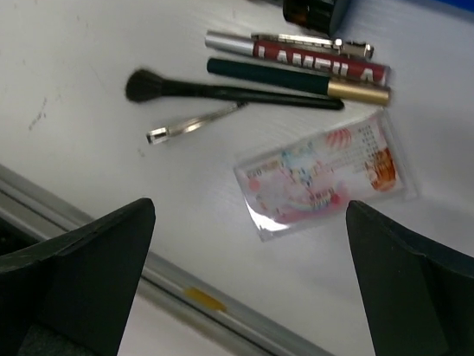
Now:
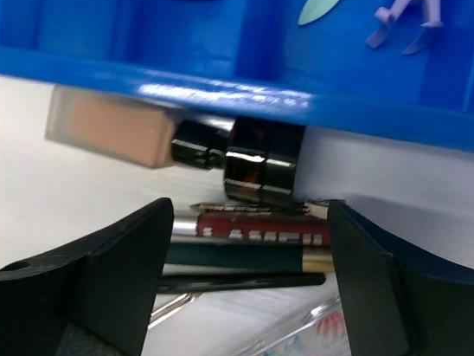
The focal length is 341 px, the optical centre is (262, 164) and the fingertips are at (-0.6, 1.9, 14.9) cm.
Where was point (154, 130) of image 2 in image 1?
out of view
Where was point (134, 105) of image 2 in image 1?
out of view
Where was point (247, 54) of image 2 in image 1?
out of view
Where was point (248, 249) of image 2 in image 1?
[289, 72]
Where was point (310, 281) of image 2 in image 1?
[330, 105]
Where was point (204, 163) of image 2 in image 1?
out of view
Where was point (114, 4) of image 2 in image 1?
out of view
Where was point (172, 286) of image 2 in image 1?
[226, 93]
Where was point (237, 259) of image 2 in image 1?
[279, 77]
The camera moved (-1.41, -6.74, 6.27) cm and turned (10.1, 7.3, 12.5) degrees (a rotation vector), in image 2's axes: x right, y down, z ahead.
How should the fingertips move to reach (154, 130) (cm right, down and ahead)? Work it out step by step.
In image 1: out of view, so can't triangulate
Depth by eye ~ 16.7 cm
Right of the camera = (x - centre x) * depth / focal length = (154 - 262) * 16.7 / 341 = -5.3 cm
Down from the camera = (y - centre y) * depth / focal length = (130 - 164) * 16.7 / 341 = -1.7 cm
From the fingertips = (right, down, depth) - fingertips = (-5.3, -1.7, 16.7) - (-0.6, 1.9, 14.9) = (-4.7, -3.6, 1.8) cm
Between the fingers? no
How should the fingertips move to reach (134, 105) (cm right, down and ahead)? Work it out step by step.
In image 1: out of view, so can't triangulate
Depth by eye ~ 17.0 cm
Right of the camera = (x - centre x) * depth / focal length = (134 - 262) * 17.0 / 341 = -6.4 cm
Down from the camera = (y - centre y) * depth / focal length = (105 - 164) * 17.0 / 341 = -2.9 cm
From the fingertips = (right, down, depth) - fingertips = (-6.4, -2.9, 17.0) - (-0.6, 1.9, 14.9) = (-5.8, -4.8, 2.1) cm
Between the fingers? no
